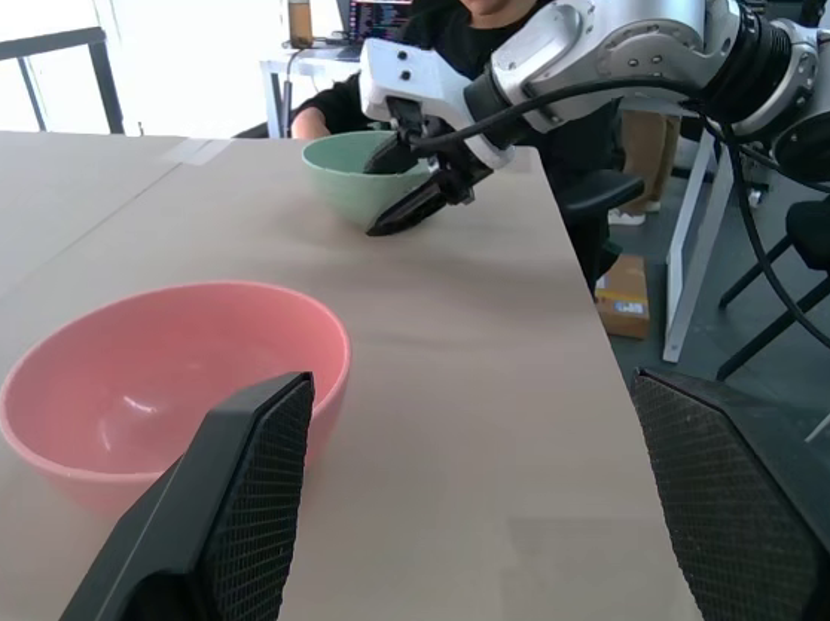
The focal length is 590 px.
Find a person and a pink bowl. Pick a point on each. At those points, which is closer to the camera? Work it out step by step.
Person: at (496, 11), depth ~ 89.6 cm
Pink bowl: at (168, 382), depth ~ 30.2 cm
Compare the depths: 30.2 < 89.6
Answer: pink bowl
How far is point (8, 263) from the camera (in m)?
0.460
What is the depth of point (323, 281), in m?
0.432
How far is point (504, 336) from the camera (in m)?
0.374
